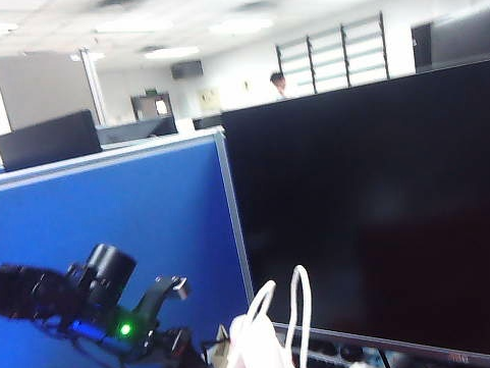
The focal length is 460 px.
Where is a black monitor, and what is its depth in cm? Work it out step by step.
Position in the image: (421, 193)
Endpoints: (400, 79), (400, 350)
Size in pixels = 350 − 79 = 271 px
Real size ≈ 35.4 cm
Distance = focal length × real size / size in pixels = 460 × 35.4 / 271 = 60.1 cm
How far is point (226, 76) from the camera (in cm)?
699.5
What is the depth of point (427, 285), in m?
0.58
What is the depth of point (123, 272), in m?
0.63
